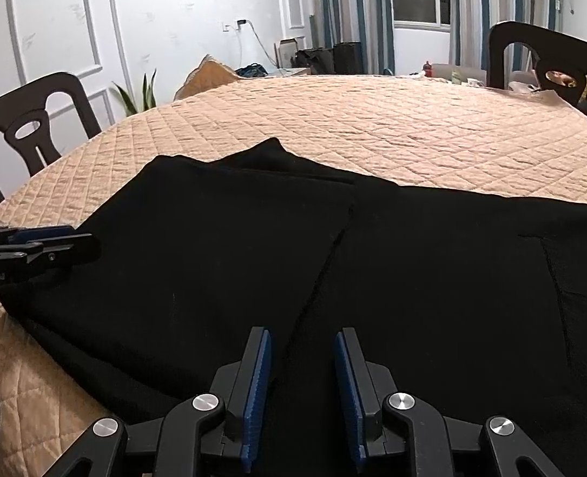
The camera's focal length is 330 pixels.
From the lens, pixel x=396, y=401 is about 73 mm away.
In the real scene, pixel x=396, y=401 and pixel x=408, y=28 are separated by 4292 mm, point to point.
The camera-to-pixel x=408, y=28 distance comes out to 3243 mm.
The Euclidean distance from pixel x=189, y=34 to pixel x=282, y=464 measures 2369 mm.
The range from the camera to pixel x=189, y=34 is 1844 mm.
